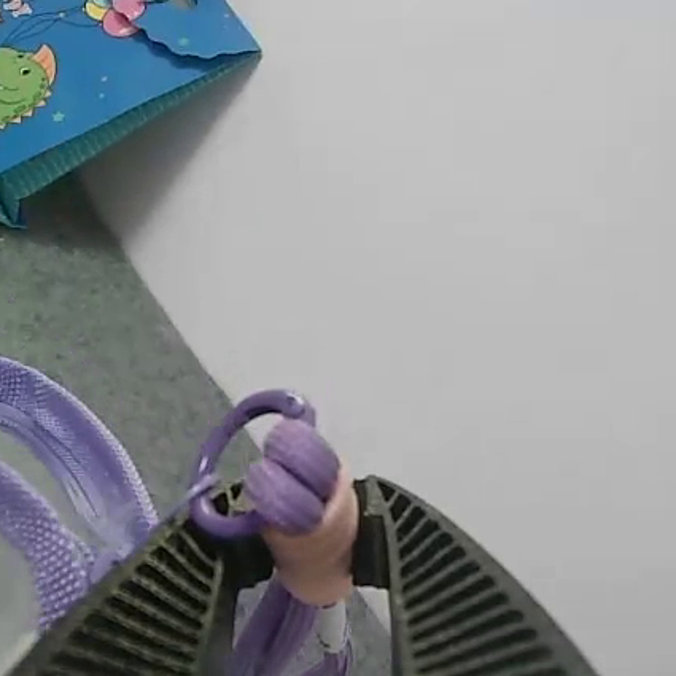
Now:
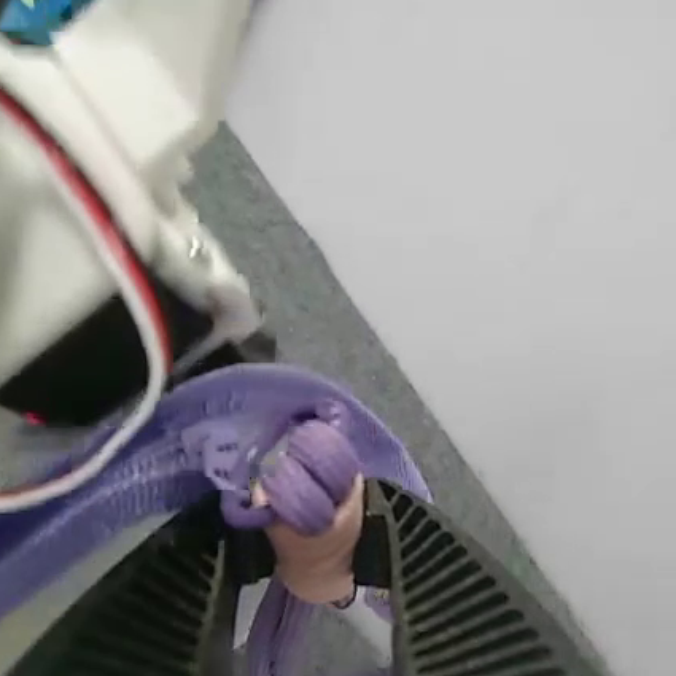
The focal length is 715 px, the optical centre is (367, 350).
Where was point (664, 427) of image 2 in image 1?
[545, 562]
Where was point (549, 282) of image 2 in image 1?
[438, 429]
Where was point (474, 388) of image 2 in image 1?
hidden
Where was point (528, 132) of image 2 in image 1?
[415, 299]
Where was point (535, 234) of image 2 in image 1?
[424, 386]
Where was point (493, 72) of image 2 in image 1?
[383, 248]
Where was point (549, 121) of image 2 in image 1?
[432, 290]
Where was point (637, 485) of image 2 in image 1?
hidden
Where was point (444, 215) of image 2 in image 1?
[343, 368]
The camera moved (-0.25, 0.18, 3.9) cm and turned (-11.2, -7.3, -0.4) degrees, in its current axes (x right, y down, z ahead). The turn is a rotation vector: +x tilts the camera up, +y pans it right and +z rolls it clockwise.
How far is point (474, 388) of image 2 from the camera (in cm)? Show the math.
Match in image 1: hidden, so can't triangulate
Depth ≈ 52.0 cm
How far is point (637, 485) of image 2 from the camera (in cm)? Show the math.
Match in image 1: hidden, so can't triangulate
Depth ≈ 46.7 cm
